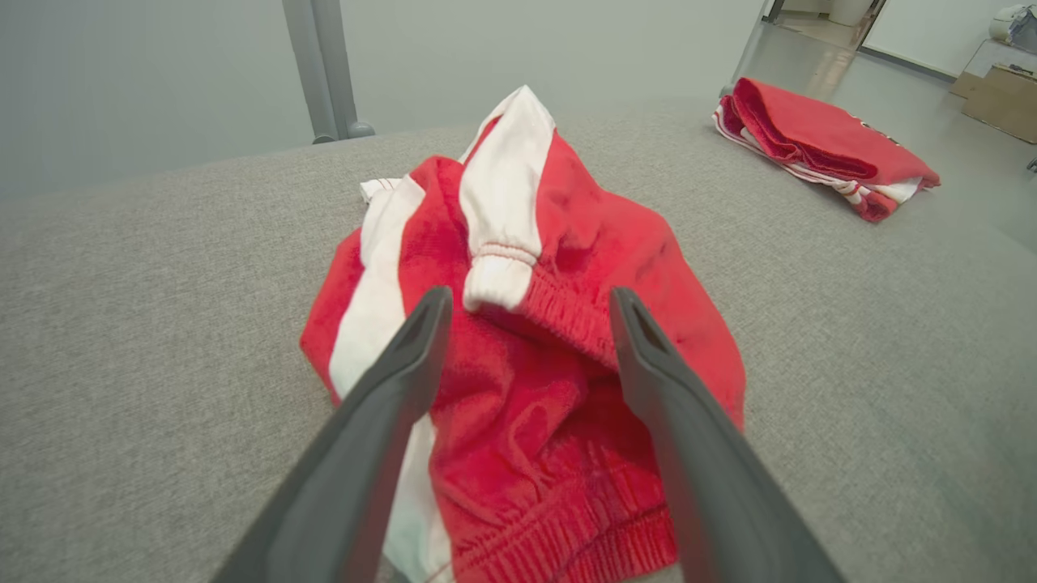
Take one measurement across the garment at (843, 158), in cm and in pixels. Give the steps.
Actual span ≈ 17.3 cm
Edges: (733, 93), (909, 197)
Apparent span = √((909 - 733)² + (197 - 93)²) = 204 px
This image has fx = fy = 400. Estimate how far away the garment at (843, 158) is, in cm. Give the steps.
Depth = focal length × actual span / apparent span = 400 × 17.3 / 204 = 33.9 cm
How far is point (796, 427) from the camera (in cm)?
16.8
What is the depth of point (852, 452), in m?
0.164
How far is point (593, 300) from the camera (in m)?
0.131
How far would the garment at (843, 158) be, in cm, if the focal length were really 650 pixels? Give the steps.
Depth = focal length × actual span / apparent span = 650 × 17.3 / 204 = 55.1 cm
